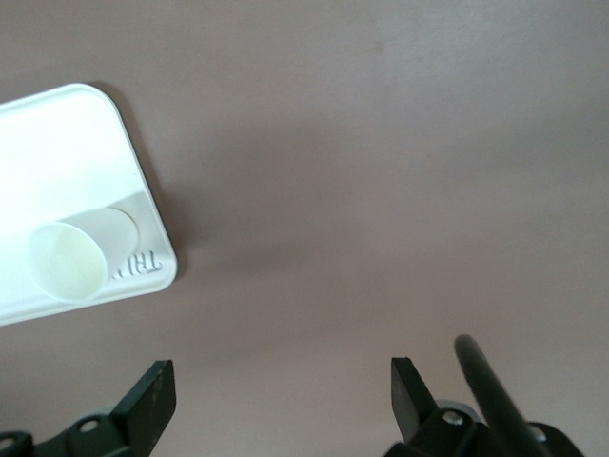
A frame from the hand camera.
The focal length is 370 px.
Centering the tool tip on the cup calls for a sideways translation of 8.5 inches left.
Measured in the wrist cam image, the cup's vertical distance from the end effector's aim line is 0.6 inches up.
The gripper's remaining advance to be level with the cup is 7.9 inches.
